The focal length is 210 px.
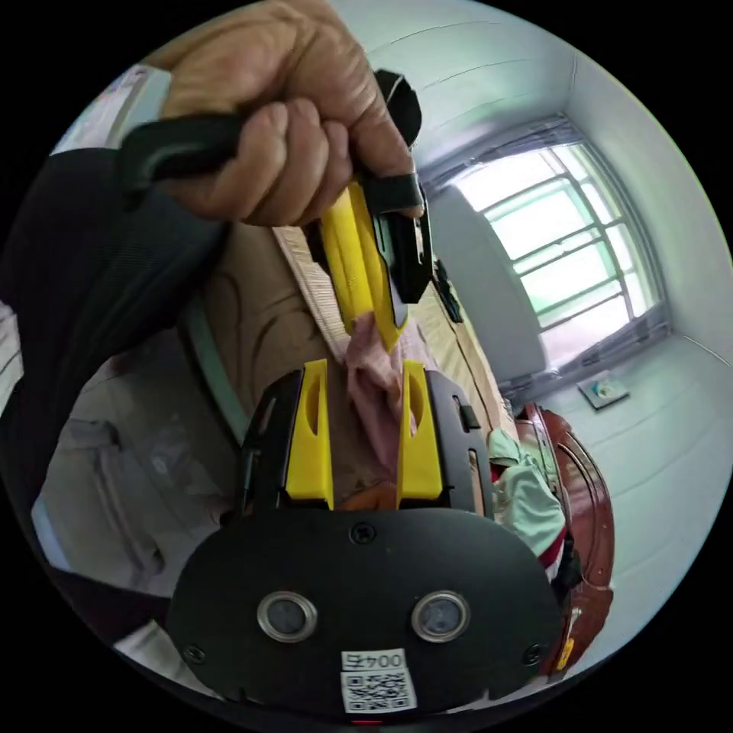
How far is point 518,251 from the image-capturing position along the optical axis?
6.955ft

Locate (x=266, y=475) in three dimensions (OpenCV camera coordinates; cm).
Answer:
(-3.5, 3.5, 6.3)

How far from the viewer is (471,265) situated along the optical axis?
237.8 cm

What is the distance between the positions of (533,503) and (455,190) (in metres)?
3.33

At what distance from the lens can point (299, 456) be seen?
0.232 ft

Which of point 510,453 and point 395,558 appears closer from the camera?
point 395,558

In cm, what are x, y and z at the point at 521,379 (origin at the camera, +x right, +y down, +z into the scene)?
(216.6, 11.2, 256.0)

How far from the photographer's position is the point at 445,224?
2.32 m

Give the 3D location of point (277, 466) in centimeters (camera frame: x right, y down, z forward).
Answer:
(-3.2, 3.3, 6.7)

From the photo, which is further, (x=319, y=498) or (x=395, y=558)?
(x=319, y=498)

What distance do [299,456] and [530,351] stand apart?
325.6cm

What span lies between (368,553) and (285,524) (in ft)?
0.07

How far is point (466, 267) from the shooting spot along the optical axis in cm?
241.4

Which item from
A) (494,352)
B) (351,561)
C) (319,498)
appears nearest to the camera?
(351,561)

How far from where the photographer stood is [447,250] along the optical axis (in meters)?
2.43

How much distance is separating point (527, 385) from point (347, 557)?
10.933 feet

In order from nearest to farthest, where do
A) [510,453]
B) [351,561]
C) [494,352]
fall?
[351,561]
[510,453]
[494,352]

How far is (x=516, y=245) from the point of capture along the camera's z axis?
82.84 inches

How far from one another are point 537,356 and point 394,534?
3.31 meters

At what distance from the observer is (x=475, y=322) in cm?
258.3

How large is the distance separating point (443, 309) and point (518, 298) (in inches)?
79.11

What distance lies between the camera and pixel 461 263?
2420 mm

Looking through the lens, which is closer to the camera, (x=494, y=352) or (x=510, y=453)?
(x=510, y=453)
